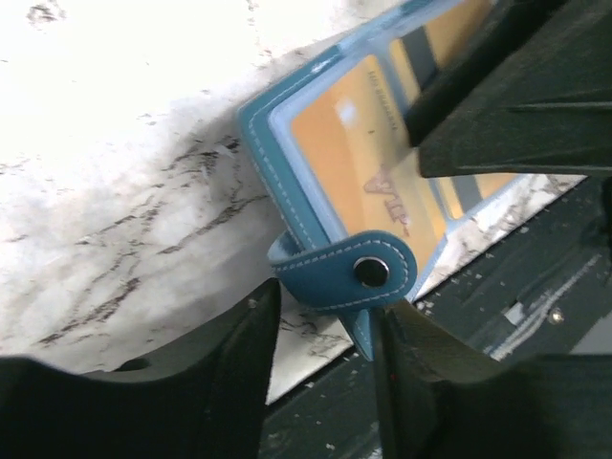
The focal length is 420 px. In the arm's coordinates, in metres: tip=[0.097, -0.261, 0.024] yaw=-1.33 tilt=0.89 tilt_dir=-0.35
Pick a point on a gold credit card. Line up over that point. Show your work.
Gold credit card: at (426, 48)
Spot straight below the gripper: (323, 286)
Error right in the picture: about 0.051 m
Error up in the picture: about 0.088 m
Picture right, in the arm's axes = (cos(yaw), sin(yaw)) = (cos(-1.33), sin(-1.33)) = (0.238, -0.971)
Picture up, in the arm's axes = (-sin(yaw), cos(yaw)) = (0.971, 0.238)
Move = error right * picture right + error up * picture up = 0.051 * (0.238, -0.971) + 0.088 * (0.971, 0.238) = (0.098, -0.029) m
New position = tip + move = (0.097, -0.261) + (0.098, -0.029) = (0.195, -0.290) m
Length of the move = sqrt(0.098^2 + (-0.029)^2) = 0.102 m
Lined up to begin with (within 0.02 m)? 0.102 >= 0.02, so no
